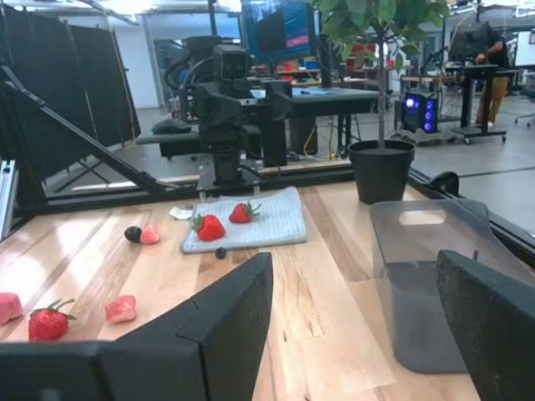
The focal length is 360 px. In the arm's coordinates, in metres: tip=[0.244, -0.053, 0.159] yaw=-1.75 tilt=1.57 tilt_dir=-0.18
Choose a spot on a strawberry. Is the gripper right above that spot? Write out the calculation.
Strawberry: pixel (46, 324)
Going straight down, the gripper lands: below the image
Offset right in the image ≈ -0.271 m
Offset up in the image ≈ 0.183 m
Image right, in the arm's axes = (cos(yaw), sin(yaw)) = (cos(-1.75), sin(-1.75)) = (-0.178, -0.984)
Image up, in the arm's axes = (-sin(yaw), cos(yaw)) = (0.984, -0.178)
Move = offset right × image right + offset up × image up = -0.271 × (-0.178, -0.984) + 0.183 × (0.984, -0.178) = (0.228, 0.234) m
Target = tip + move = (0.244, -0.053) + (0.228, 0.234) = (0.472, 0.181) m
Distance to move = √(0.228² + 0.234²) = 0.327 m
Lined up (within 0.02 m)? 0.327 ≥ 0.02, so no
